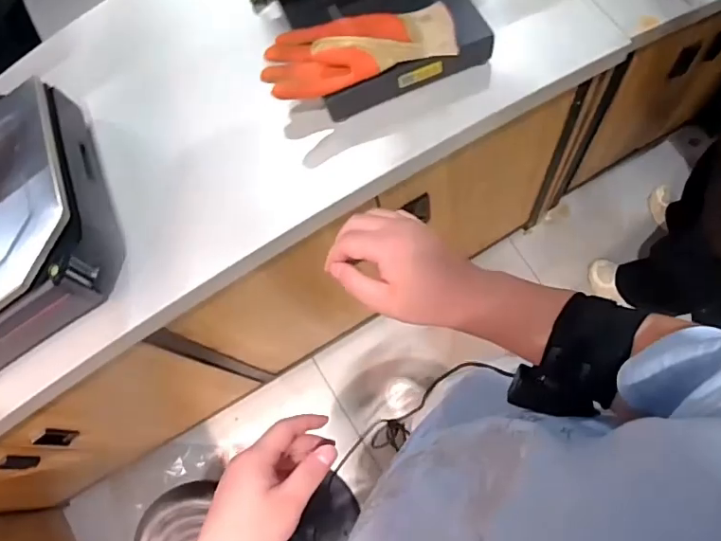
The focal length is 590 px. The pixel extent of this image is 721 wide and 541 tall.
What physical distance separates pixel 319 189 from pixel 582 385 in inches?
17.19

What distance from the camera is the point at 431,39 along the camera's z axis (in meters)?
0.698

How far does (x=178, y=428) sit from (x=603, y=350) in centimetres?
129.7

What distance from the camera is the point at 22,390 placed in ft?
2.484

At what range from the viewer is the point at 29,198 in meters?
0.625

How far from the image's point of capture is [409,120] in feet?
2.516

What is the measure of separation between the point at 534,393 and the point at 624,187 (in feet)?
4.177

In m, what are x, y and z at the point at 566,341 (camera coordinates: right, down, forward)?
(0.149, 0.052, 0.405)

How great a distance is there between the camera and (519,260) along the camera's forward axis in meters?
1.522

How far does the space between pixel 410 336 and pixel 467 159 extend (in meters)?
0.739

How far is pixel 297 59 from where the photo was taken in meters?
0.714

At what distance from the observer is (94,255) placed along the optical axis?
2.301ft

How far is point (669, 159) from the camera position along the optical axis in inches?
59.08

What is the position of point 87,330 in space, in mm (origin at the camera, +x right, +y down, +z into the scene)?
(-389, 83, 760)

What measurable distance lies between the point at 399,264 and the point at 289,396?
43.07 inches

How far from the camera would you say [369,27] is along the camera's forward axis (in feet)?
2.340

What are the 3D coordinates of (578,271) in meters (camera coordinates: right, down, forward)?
(0.580, 0.002, 1.488)
